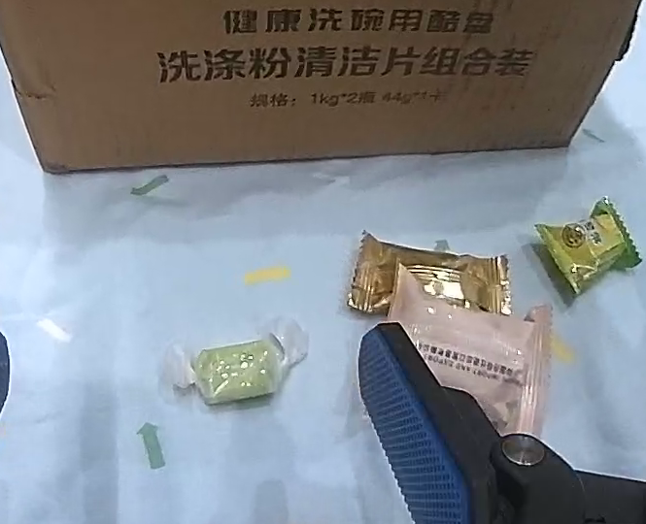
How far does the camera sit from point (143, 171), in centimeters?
22.5 centimeters
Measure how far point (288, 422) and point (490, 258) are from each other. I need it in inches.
3.7 inches
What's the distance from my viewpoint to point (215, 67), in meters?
0.185 meters
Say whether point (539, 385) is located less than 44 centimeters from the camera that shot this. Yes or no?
Yes
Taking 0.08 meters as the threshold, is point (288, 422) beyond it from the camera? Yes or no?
Yes
